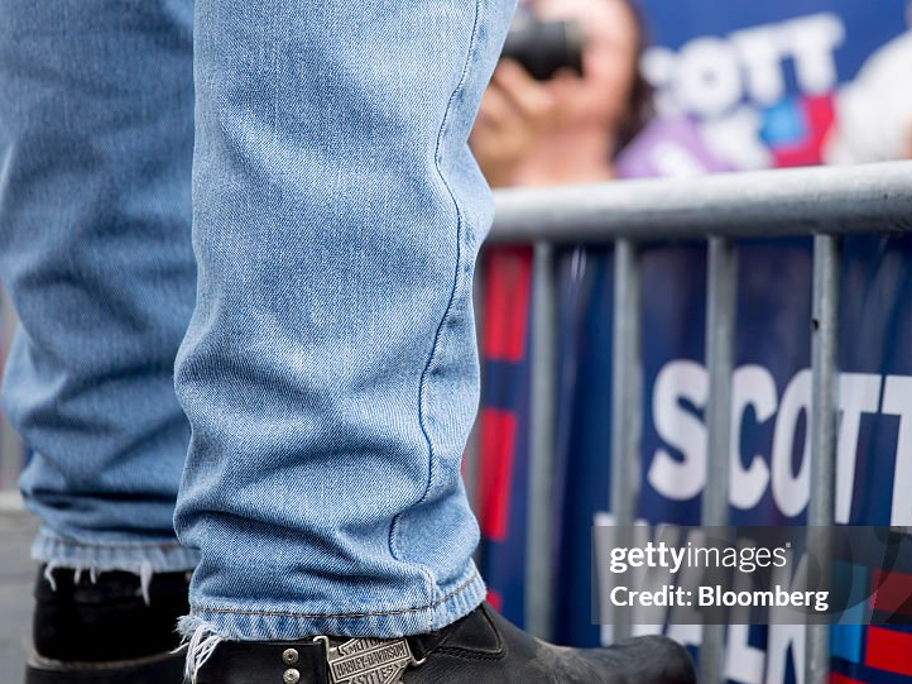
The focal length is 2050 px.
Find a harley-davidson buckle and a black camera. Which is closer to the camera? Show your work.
Harley-davidson buckle: pixel (366, 664), depth ≈ 115.4 cm
Black camera: pixel (546, 46), depth ≈ 262.7 cm
Comparison: 115.4 < 262.7
Answer: harley-davidson buckle
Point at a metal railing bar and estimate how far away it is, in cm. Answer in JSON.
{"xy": [716, 511], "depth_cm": 141.2}
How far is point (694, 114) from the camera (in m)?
3.041
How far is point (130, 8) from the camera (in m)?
1.298
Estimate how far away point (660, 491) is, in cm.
150.8
